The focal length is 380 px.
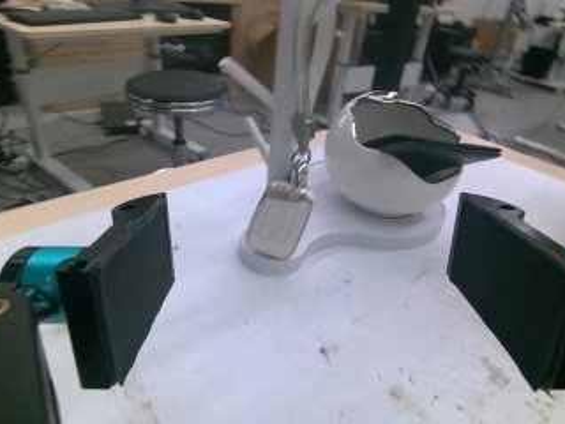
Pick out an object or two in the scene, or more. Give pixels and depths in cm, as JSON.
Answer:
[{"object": "key fob", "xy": [281, 227], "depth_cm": 30.9}]

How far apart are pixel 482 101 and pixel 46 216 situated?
11.569ft

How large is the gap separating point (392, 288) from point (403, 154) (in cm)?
11.2

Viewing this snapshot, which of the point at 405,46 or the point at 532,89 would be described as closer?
the point at 405,46

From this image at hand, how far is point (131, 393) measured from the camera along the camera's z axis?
222mm

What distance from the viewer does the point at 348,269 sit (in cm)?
33.5

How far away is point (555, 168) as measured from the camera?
0.59m

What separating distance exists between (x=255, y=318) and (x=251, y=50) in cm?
268.7

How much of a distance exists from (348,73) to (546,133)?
1.50 m

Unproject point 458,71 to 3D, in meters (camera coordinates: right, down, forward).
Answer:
(1.432, -1.146, 3.132)

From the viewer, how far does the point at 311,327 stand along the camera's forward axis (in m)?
0.28

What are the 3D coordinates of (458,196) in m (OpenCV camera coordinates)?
(0.216, -0.018, 0.474)

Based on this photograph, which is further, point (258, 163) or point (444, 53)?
point (444, 53)

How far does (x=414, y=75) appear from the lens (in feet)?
8.88

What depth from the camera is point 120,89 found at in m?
1.86

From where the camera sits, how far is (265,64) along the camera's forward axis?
2.67 m

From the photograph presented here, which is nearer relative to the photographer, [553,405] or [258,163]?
[553,405]

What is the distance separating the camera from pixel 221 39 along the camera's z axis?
8.803ft
